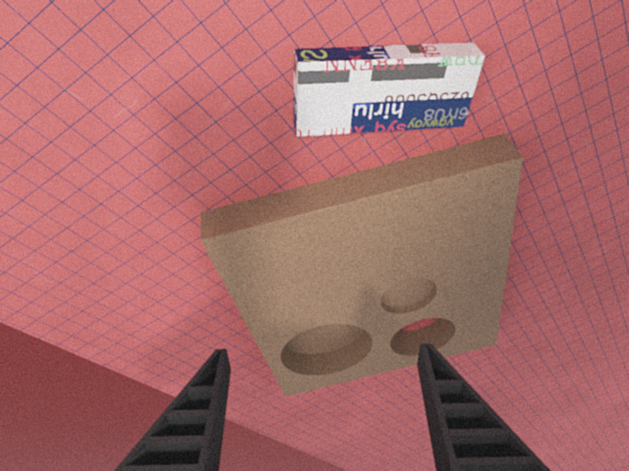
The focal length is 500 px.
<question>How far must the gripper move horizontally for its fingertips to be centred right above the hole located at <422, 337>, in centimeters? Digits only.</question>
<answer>15</answer>
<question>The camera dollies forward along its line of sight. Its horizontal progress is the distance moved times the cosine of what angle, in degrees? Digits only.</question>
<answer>44</answer>
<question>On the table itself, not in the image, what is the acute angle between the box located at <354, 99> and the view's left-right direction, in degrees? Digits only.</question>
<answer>2</answer>
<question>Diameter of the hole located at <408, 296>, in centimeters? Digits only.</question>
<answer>3</answer>
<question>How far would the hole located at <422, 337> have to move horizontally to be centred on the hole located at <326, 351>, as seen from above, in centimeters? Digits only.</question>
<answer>6</answer>
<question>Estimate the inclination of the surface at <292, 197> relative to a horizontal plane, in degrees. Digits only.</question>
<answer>90</answer>
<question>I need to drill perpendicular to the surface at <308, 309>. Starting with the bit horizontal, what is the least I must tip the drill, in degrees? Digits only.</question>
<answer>90</answer>
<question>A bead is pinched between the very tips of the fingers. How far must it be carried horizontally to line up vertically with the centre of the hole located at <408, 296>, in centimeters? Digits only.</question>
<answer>10</answer>
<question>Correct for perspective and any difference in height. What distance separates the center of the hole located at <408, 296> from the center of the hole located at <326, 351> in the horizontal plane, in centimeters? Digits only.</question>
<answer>6</answer>
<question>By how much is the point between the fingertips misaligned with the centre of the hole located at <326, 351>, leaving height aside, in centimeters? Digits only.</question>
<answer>13</answer>
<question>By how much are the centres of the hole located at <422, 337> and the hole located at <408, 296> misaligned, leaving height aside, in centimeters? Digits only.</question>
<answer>5</answer>
